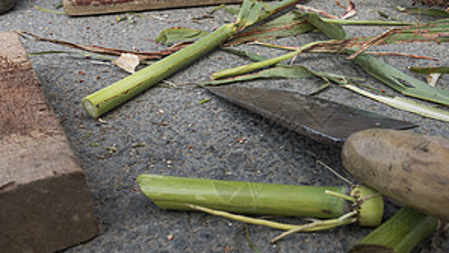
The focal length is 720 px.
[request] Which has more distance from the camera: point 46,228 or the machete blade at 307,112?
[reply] The machete blade at 307,112
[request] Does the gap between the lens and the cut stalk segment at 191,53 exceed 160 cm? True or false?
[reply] False
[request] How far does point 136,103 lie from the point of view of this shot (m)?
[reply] 0.720 m
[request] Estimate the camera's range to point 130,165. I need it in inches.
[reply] 24.7 in
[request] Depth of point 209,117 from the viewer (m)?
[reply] 0.697 m
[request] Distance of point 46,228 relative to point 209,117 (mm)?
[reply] 216 mm
